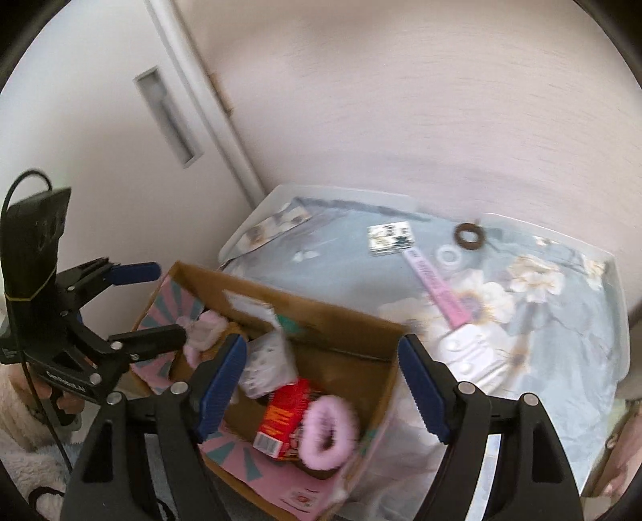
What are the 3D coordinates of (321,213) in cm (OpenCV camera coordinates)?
(0.7, -9.3, 42.7)

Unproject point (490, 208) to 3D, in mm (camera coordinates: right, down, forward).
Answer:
(248, -83, 284)

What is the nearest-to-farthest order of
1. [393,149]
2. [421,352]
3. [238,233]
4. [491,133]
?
[421,352]
[491,133]
[393,149]
[238,233]

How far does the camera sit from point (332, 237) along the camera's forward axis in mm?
386

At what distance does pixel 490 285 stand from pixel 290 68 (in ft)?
1.299

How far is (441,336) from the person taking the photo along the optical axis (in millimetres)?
248

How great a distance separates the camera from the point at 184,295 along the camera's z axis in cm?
31.4

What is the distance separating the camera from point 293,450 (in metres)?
0.191

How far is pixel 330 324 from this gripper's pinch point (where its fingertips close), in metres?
0.099

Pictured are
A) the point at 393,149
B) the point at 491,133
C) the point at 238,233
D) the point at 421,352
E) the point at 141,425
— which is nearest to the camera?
the point at 141,425

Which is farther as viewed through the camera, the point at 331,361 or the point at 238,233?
the point at 238,233

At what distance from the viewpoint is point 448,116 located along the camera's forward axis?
222 millimetres

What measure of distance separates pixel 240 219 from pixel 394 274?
32.4 cm

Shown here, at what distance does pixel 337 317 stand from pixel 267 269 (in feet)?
0.656

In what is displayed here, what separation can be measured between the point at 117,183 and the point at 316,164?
327mm

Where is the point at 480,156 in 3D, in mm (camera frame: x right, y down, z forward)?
(203, -137, 236)

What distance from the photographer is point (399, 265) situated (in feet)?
1.056

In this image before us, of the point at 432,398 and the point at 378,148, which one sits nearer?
the point at 432,398

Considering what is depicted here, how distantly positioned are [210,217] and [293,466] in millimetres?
417

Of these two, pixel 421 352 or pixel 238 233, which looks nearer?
pixel 421 352

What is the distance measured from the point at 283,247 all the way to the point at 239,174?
0.186 metres

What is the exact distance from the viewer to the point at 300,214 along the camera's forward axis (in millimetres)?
438

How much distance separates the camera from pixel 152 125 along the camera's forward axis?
294 millimetres

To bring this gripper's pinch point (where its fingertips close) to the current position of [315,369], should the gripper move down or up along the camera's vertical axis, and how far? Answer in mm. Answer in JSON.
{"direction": "down", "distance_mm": 83}

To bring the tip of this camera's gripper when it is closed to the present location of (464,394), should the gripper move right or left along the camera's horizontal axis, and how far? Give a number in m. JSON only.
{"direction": "right", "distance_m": 0.049}

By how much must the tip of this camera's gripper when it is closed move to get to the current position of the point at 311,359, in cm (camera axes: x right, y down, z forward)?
(-0.7, 7.3, 14.6)

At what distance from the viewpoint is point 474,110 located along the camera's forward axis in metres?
0.196
